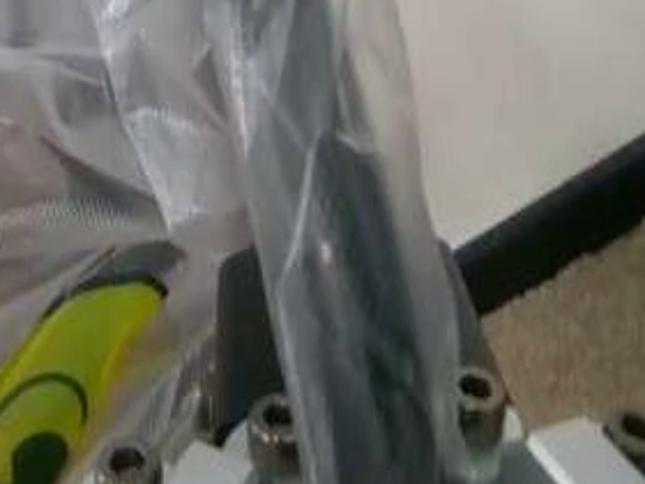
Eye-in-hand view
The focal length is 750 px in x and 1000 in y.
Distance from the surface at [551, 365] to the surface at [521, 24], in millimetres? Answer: About 163 millimetres.
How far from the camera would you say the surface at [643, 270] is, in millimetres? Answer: 487 millimetres, roughly.
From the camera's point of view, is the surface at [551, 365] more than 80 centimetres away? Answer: No
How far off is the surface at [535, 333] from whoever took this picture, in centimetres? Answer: I'd estimate 50.4 centimetres.
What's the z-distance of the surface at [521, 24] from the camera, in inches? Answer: That's 16.8 inches.
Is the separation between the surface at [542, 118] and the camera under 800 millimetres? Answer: Yes
